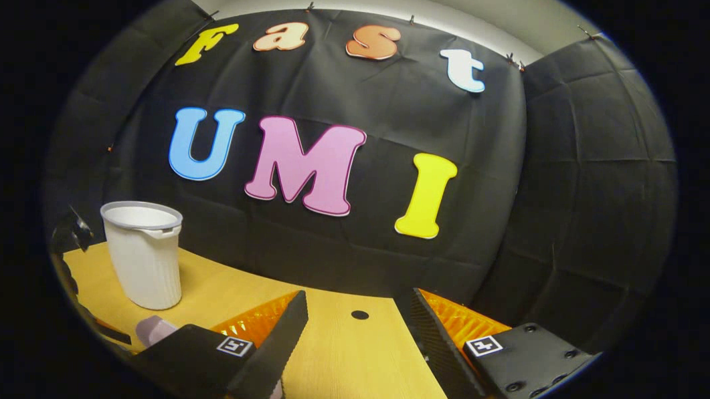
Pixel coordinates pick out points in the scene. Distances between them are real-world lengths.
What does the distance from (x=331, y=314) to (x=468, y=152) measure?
730 mm

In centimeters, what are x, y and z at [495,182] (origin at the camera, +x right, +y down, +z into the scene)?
(51.8, -7.4, 66.5)

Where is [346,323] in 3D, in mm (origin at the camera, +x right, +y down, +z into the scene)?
(-24, 372, 476)

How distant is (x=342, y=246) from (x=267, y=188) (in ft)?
0.995

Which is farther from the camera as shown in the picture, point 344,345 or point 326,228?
point 326,228

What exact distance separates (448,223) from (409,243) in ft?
0.501

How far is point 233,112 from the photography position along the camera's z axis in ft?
1.901

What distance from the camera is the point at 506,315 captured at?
1.699ft

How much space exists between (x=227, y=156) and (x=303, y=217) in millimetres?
339

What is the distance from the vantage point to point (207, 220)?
59.7 centimetres

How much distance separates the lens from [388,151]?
0.628 m

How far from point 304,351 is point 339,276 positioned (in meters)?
0.333

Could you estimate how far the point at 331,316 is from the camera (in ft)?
1.635

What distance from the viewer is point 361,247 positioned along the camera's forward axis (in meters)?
0.642

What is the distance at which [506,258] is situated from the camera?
24.97 inches

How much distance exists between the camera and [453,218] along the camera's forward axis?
2.161 ft

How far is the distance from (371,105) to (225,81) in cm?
55.9

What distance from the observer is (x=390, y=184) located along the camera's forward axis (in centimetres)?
63.3

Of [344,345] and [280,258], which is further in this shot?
[280,258]

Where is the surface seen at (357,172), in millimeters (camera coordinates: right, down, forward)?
(8, -91, 623)

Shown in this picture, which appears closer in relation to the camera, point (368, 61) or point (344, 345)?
point (344, 345)
